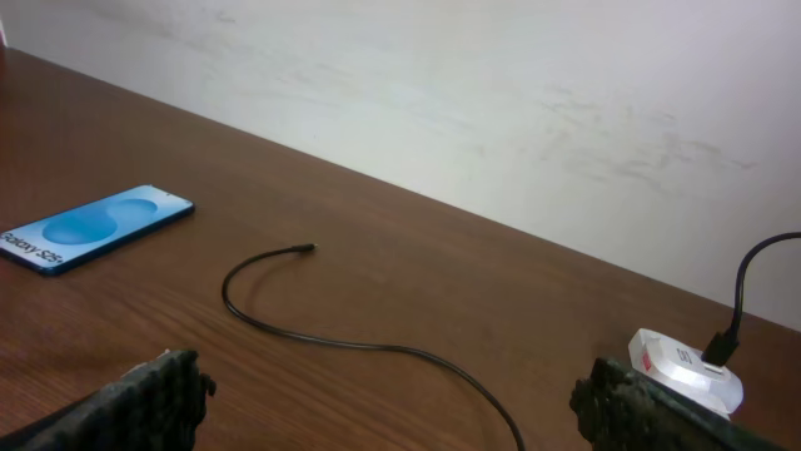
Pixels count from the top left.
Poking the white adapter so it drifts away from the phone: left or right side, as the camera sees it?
left
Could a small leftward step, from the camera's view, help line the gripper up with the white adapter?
no
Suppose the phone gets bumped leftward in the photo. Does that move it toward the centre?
no
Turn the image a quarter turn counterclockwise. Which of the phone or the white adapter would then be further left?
the phone
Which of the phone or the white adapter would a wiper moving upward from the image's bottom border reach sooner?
the white adapter
